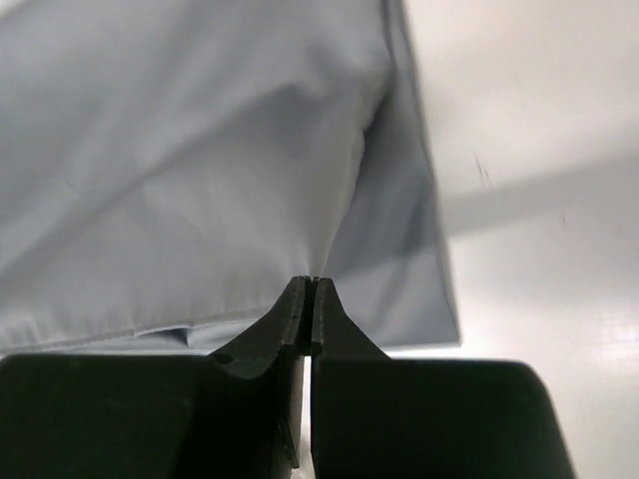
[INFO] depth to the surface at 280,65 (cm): 27.8
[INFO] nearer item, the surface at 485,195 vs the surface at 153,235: surface at 485,195
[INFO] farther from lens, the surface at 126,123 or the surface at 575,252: surface at 126,123
